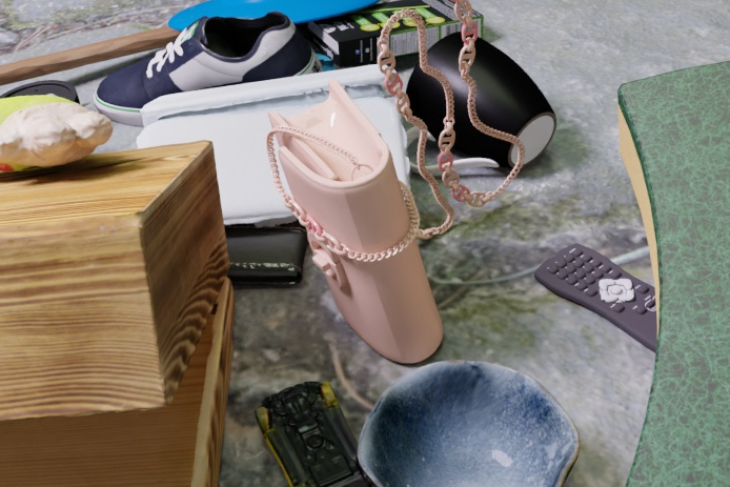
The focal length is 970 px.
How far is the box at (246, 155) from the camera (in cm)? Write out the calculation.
Edges: (137, 147), (396, 107)
True size across the line of sight ~ 20.4 cm
Apparent size = sqrt((396 - 137)**2 + (147 - 107)**2) = 262 px
Distance = focal length * true size / apparent size = 970 * 20.4 / 262 = 75.5 cm
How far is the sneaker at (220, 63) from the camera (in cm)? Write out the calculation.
Edges: (95, 101), (304, 36)
True size across the line of sight ~ 20.1 cm
Apparent size = sqrt((304 - 95)**2 + (101 - 36)**2) = 219 px
Distance = focal length * true size / apparent size = 970 * 20.1 / 219 = 89.0 cm
